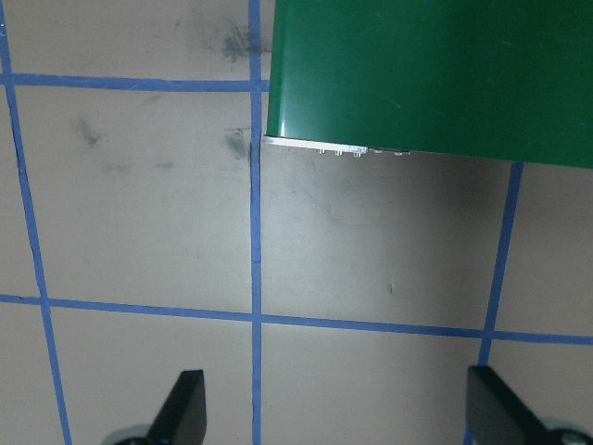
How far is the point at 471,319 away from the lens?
0.438m

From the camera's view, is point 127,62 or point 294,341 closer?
point 127,62

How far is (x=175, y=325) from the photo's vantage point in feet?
1.556

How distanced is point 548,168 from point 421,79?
17.0 cm

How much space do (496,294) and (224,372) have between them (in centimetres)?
30.3

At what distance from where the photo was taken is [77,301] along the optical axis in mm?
478

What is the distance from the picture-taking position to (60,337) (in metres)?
0.494

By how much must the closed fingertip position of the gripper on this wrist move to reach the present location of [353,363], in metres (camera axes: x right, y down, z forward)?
(0.046, 0.096, 0.306)

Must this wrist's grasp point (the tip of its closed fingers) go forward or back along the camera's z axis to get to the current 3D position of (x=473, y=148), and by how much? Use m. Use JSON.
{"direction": "forward", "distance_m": 0.157}

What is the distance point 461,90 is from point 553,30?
7.1 cm

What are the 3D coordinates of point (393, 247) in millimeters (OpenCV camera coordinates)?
(92, 25, 424)

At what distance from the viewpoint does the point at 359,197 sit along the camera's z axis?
1.357 ft

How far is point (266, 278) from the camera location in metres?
0.447

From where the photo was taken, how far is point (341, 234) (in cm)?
42.6

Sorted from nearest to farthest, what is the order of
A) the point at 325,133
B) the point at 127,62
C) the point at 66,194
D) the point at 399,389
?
the point at 325,133
the point at 127,62
the point at 66,194
the point at 399,389

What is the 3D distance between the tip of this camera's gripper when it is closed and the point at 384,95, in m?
0.219

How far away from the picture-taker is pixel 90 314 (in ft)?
1.578

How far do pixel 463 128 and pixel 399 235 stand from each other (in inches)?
5.39

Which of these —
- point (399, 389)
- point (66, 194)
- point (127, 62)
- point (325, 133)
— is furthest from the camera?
point (399, 389)

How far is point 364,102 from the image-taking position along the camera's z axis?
314mm

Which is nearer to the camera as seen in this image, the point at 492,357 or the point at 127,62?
the point at 127,62

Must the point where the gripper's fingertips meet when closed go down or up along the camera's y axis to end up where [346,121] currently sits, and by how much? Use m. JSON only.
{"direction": "up", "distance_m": 0.133}

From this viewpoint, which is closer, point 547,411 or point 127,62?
point 127,62

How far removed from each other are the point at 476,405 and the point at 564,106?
0.255 m

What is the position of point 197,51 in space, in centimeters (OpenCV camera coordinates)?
(-9.3, -15.5, 38.9)

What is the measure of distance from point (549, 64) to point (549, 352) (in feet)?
0.969

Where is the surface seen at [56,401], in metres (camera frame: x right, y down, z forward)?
(-0.299, 0.221, 0.523)
